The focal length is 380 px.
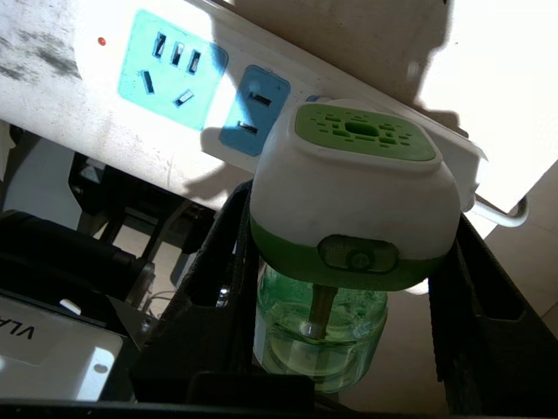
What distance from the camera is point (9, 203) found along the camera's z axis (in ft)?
2.79

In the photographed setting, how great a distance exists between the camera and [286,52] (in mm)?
155

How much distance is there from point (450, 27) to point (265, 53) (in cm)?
7.9

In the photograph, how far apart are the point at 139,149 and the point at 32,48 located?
61mm

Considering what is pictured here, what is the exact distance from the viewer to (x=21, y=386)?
30.5cm

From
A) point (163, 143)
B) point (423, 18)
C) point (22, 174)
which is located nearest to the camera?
point (423, 18)

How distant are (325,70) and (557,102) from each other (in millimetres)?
111

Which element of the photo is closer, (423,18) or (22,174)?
(423,18)

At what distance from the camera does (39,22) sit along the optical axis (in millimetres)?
172

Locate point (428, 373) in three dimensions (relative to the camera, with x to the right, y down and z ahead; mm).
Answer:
(620, 680, 1499)

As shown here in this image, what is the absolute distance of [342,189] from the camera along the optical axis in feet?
0.27

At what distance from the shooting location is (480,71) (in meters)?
0.16

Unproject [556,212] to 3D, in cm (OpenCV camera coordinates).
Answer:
(83.5, 0.9, 105.5)

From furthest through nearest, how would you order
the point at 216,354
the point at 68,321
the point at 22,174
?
the point at 22,174 > the point at 68,321 > the point at 216,354

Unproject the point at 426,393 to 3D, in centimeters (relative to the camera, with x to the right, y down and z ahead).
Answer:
(64.2, 79.7, 157.1)

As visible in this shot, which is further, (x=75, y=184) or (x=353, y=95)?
(x=75, y=184)

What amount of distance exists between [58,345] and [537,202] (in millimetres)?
1195

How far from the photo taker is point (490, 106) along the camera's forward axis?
16.8cm

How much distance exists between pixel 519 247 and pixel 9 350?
1280 mm

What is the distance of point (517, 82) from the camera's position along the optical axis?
161mm

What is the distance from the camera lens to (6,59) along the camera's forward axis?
0.18 metres

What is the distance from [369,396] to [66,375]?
158.9 cm

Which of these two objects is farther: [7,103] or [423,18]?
[7,103]
